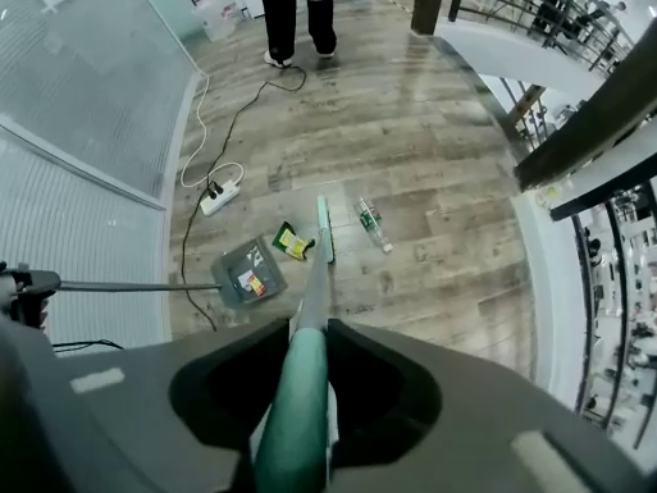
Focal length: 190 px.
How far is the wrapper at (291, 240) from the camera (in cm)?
82.5
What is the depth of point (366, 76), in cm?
101.0
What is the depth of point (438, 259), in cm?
70.9
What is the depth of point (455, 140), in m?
0.819
